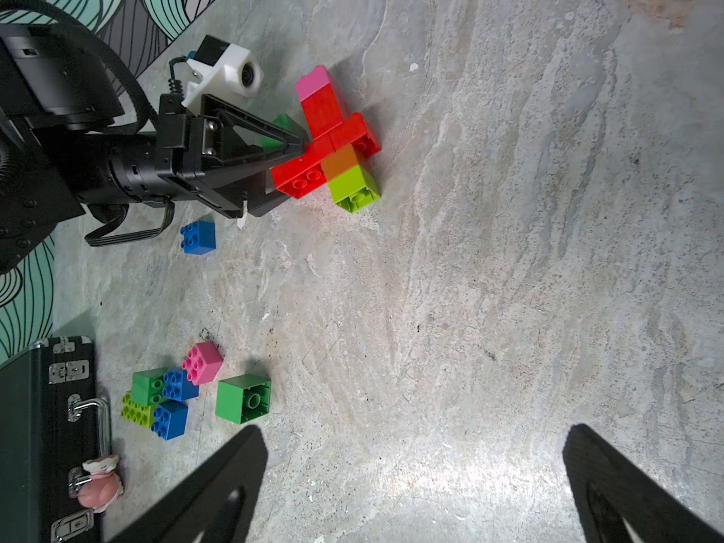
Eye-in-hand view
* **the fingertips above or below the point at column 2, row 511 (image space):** Above
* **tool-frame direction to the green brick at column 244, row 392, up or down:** Down
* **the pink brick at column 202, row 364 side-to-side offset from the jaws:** 230 mm left
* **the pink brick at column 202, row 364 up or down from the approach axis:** Down
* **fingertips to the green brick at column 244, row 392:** 260 mm
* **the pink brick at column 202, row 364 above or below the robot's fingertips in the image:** Above
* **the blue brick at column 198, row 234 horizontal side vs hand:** Left
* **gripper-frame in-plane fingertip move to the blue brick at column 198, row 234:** 252 mm left; 40 mm down
